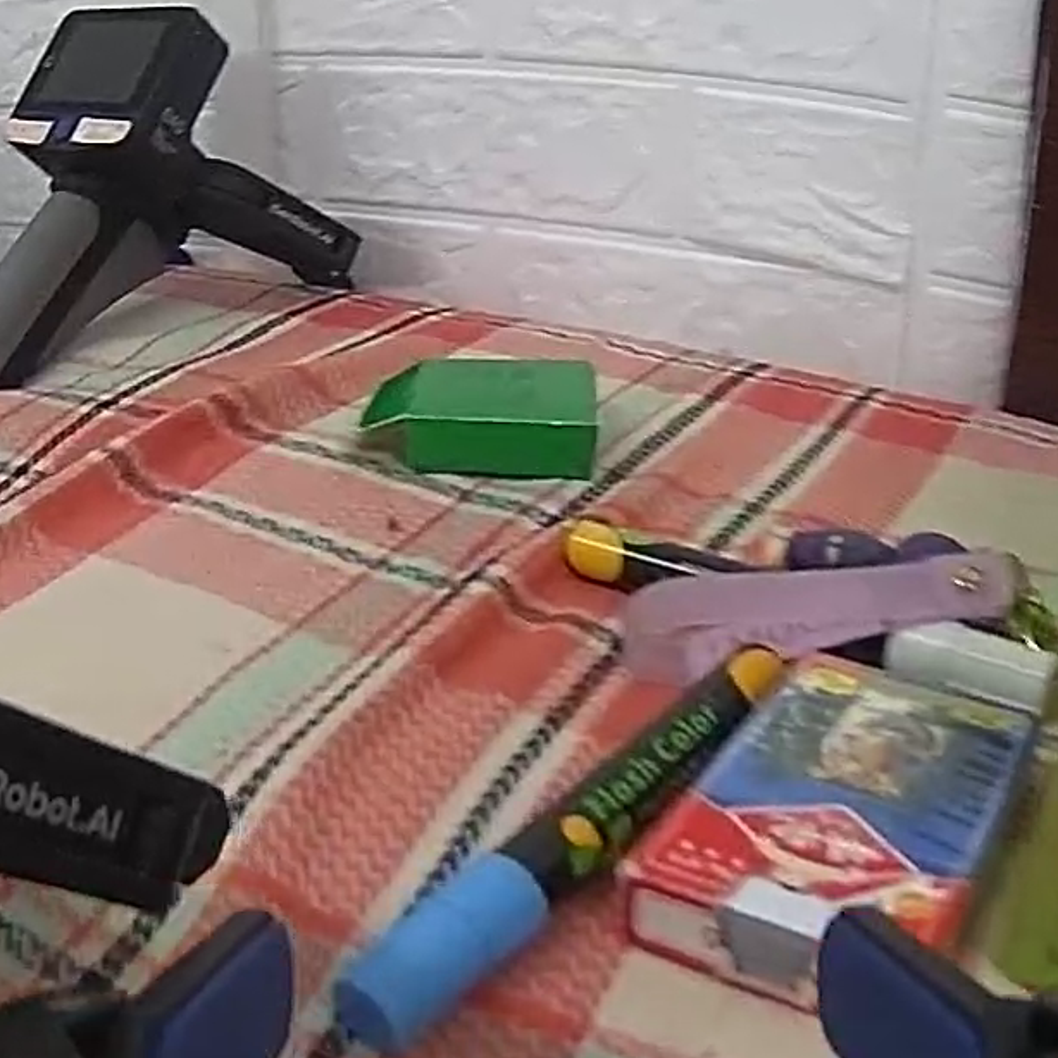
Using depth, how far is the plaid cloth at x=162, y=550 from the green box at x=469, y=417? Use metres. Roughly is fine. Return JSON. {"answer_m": 0.10}
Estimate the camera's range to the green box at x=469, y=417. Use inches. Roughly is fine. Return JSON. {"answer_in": 16}
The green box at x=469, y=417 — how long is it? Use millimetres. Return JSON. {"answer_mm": 77}
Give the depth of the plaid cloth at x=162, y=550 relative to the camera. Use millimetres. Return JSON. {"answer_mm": 357}
